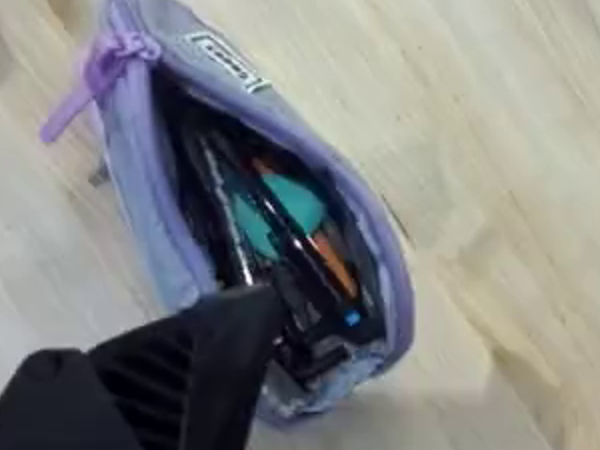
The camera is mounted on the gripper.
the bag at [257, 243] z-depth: 0.361 metres
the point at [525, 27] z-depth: 0.431 metres
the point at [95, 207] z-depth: 0.397 metres
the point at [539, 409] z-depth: 0.387 metres
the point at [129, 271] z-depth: 0.392 metres
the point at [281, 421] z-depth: 0.364 metres
